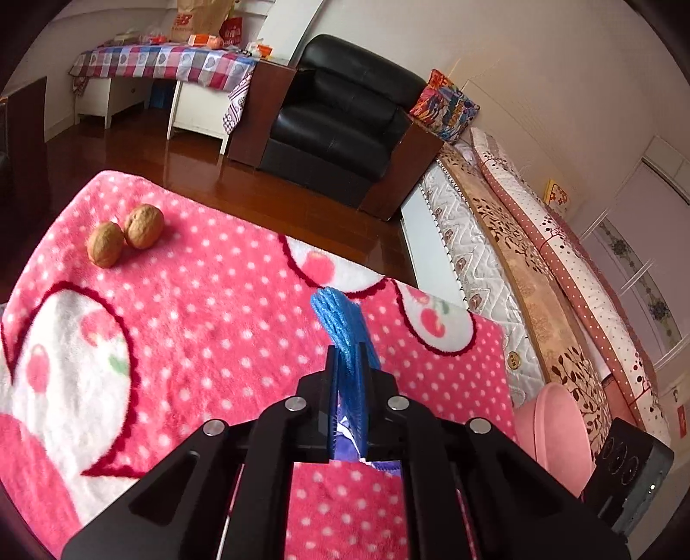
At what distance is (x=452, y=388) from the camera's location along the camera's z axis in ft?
0.783

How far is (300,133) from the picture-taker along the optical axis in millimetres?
1016

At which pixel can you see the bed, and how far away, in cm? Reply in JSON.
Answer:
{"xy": [539, 267], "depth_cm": 65.4}

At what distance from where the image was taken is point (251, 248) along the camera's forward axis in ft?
0.716

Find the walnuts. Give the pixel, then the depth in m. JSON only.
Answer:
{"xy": [144, 227], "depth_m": 0.159}

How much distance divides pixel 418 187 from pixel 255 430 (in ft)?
4.409

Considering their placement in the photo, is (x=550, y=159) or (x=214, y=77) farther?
(x=550, y=159)

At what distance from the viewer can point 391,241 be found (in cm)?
131.3

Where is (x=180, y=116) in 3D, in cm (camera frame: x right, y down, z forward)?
(-86.5, -87.5, 97.7)

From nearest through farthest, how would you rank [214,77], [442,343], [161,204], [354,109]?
[161,204] → [442,343] → [214,77] → [354,109]

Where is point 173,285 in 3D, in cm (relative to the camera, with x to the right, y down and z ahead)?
(-13.1, 0.1, 17.1)

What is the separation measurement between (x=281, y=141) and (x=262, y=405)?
3.839 ft

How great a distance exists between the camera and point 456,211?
0.902 metres

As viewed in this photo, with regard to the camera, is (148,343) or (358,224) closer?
(148,343)

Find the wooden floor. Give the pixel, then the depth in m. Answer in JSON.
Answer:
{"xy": [194, 160], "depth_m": 1.052}

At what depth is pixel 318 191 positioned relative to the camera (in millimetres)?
1246

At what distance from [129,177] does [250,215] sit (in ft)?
2.826

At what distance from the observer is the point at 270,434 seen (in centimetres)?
6.4

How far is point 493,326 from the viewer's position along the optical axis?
320mm

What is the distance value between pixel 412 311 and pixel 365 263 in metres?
0.869
